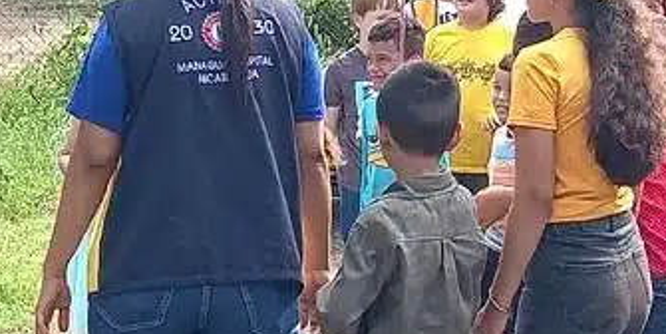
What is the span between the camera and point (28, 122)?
37.5ft

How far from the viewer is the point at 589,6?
3616 millimetres

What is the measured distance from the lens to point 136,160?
340 centimetres

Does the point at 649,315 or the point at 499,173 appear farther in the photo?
the point at 499,173

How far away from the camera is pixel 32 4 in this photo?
14.1m

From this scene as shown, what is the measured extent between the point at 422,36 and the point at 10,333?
7.06ft

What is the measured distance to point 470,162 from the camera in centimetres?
550

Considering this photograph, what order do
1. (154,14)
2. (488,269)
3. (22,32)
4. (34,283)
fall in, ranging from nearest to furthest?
(154,14) < (488,269) < (34,283) < (22,32)

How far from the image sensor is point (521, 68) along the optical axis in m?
3.54

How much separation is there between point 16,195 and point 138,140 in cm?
616

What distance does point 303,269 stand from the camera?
145 inches

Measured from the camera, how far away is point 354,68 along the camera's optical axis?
620 centimetres

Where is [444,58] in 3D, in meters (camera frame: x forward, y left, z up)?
(5.59, -0.37, 0.36)

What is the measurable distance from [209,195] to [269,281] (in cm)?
22

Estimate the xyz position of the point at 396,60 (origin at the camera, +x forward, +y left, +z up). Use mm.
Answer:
(5636, -214, 358)

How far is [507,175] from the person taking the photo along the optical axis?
454cm

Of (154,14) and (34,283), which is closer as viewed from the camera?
(154,14)

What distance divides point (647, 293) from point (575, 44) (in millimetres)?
577

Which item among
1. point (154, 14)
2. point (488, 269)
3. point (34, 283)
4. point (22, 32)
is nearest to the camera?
point (154, 14)

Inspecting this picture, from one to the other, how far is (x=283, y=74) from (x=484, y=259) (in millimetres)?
631

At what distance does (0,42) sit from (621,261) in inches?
427

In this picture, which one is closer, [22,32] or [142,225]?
[142,225]

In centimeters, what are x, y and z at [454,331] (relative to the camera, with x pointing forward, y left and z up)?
(371, -27, -36)
